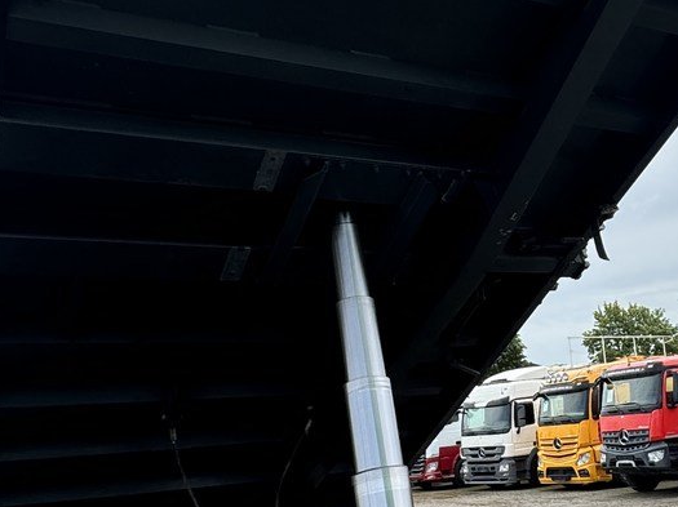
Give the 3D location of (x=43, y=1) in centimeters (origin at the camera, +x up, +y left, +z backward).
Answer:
(68, 77, -257)

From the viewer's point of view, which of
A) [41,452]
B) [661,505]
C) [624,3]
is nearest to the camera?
[624,3]

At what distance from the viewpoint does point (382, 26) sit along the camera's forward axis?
2803 mm

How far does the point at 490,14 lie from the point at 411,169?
628 millimetres

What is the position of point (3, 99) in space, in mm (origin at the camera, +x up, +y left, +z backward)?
(443, 940, -2775)

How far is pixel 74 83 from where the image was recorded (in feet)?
9.21

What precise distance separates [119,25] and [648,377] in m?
14.5

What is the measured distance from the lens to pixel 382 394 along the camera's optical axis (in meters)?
2.90

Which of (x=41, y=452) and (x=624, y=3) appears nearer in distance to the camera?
(x=624, y=3)

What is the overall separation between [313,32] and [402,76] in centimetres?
32

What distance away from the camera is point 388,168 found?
3.16 m

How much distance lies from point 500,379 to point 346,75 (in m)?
19.8

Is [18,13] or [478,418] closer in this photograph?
[18,13]

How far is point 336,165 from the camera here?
10.3 feet

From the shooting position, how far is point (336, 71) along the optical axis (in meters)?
2.84

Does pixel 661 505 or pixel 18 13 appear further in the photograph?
pixel 661 505

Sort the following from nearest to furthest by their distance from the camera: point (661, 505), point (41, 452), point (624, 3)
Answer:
1. point (624, 3)
2. point (41, 452)
3. point (661, 505)

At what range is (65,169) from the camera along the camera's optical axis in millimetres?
2926

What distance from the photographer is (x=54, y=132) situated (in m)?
2.80

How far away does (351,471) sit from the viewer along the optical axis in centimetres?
468

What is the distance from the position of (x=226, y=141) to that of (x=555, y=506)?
13.3 metres

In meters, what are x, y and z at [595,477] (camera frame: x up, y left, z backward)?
(-4.67, -5.32, -17.83)

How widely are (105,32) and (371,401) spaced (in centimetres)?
135
